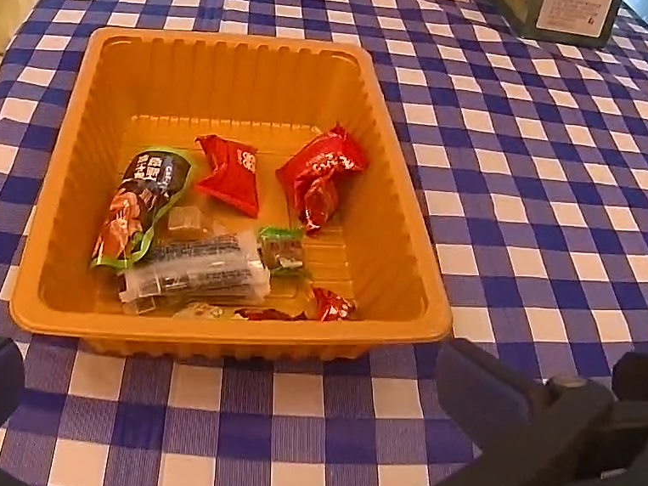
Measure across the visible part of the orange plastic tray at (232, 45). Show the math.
Real size ~ 22.0 cm
Edge pixels: (40, 190), (416, 195)
Size in pixels = sqrt((416 - 40)**2 + (195 - 190)**2) = 376 px
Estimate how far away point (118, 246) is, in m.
0.372
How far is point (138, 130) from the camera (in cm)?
49.7
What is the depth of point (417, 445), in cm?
31.9
